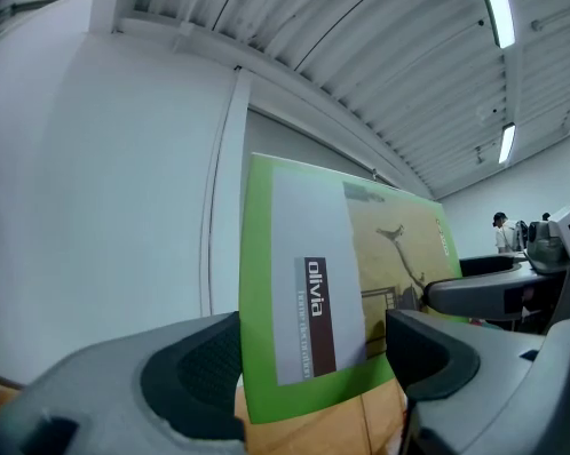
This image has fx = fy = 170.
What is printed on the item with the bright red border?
The item's border is green, not red, and the word "olivia" is printed on it.

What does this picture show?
A gripper with grey and black fingers is at a flat, green-edged item with printed text and a picture on it, in a white-walled room with a ribbed ceiling and a person in the background.

Please tell me whether the book near (329, 282) or point (210, 110) is farther from the camera.
Point (210, 110).

In this photo, does point (175, 247) lie less than 100 centimetres from the point the shot was taken from?
Yes.

